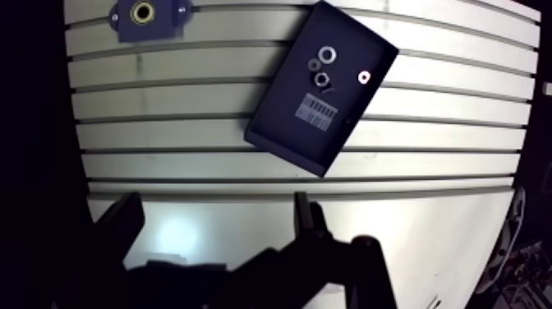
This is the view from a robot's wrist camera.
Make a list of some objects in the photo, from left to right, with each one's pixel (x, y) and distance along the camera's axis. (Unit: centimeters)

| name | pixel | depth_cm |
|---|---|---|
| dark plastic tray | [306, 126] | 43.5 |
| metal washer | [314, 65] | 40.2 |
| metal washer | [364, 76] | 41.0 |

